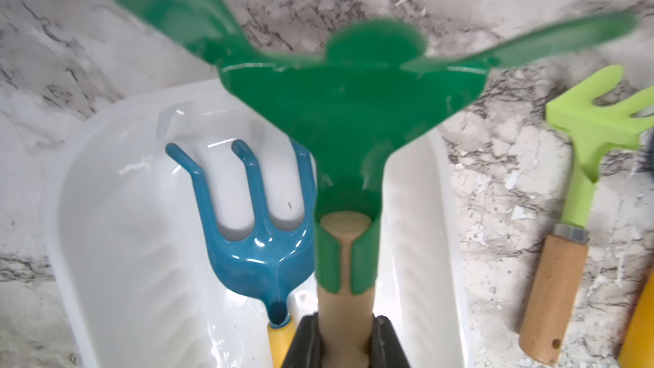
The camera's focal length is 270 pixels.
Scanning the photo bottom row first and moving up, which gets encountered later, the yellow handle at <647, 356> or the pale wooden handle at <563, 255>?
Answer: the pale wooden handle
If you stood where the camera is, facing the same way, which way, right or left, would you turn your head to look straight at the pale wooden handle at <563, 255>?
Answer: right
